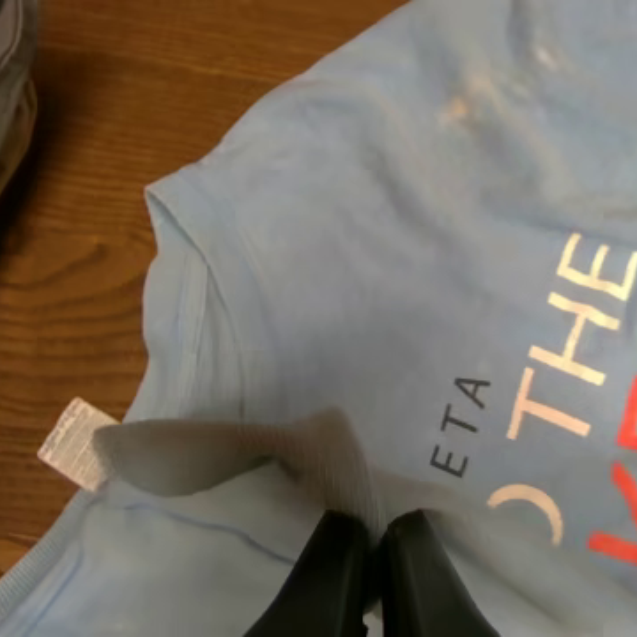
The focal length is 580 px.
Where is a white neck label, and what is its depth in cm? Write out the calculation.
Pixel: (76, 441)
Edge pixels: (63, 477), (104, 412)
Size in pixels = √((104 − 63)² + (477 − 412)²) = 77 px
Real size ≈ 2.9 cm
Distance = focal length × real size / size in pixels = 580 × 2.9 / 77 = 21.8 cm
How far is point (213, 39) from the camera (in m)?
0.27
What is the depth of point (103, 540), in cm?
21.2
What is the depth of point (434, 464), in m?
0.22
